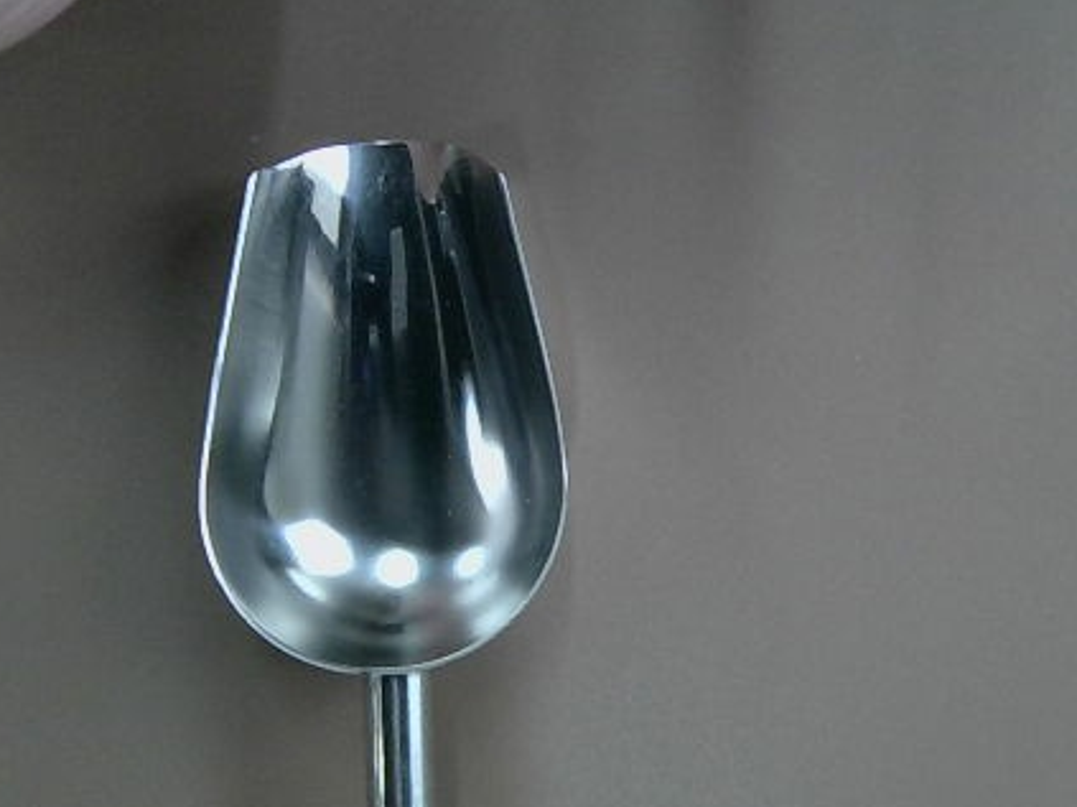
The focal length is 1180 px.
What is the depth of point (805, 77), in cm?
34.2
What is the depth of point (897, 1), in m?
0.34
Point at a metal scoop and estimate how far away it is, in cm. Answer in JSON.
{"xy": [383, 474], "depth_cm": 32.6}
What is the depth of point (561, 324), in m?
0.35
